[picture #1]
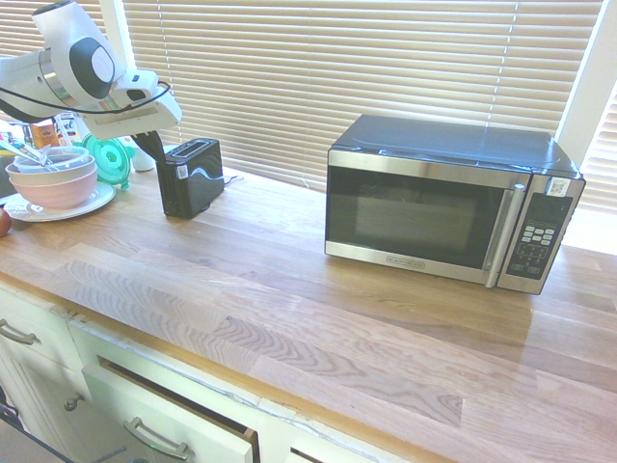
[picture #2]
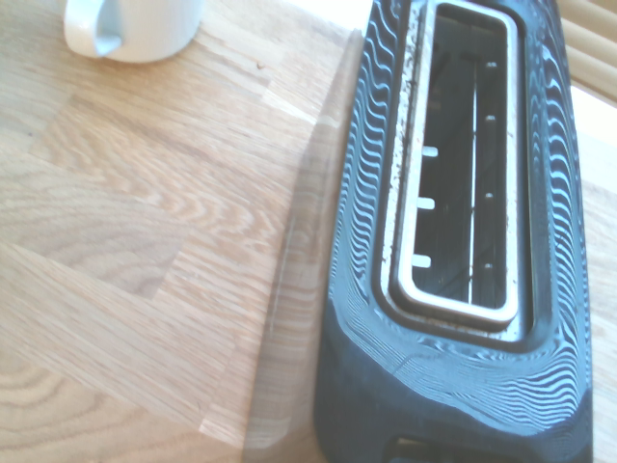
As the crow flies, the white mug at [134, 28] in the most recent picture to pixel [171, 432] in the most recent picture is 21.5 centimeters.
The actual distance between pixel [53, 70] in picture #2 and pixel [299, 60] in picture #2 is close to 14.7 centimeters.
